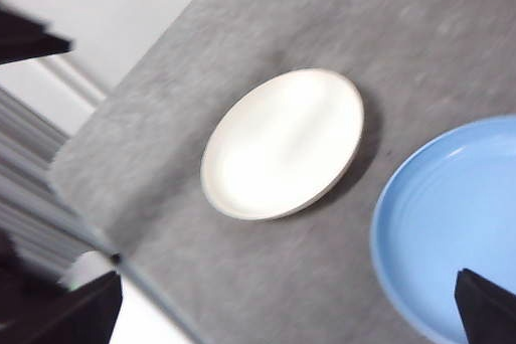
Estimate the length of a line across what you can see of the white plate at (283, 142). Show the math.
True span ≈ 19.9 cm
Edge pixels: (218, 210), (348, 81)
Span in pixels = sqrt((348 - 218)^2 + (210 - 81)^2) = 183 px
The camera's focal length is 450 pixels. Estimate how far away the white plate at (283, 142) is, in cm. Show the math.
Distance from the camera = focal length * true span / span in pixels = 450 * 19.9 / 183 = 48.9 cm
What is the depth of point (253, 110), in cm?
56.6
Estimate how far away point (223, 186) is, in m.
0.520
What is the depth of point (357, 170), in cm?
45.7
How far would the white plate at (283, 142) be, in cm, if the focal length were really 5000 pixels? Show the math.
Distance from the camera = focal length * true span / span in pixels = 5000 * 19.9 / 183 = 543.7 cm
